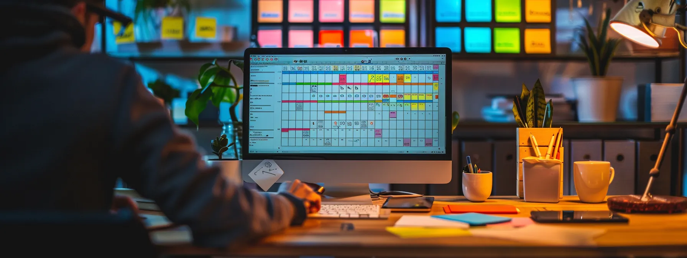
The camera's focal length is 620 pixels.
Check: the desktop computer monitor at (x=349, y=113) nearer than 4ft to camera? No
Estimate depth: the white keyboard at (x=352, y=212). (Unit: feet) Roughly 5ft from the viewpoint.
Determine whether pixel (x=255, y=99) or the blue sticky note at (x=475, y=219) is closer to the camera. The blue sticky note at (x=475, y=219), by the look of it.
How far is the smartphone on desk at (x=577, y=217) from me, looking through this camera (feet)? I'd estimate 5ft.
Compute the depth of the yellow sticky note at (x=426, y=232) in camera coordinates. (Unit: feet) 4ft from the camera.
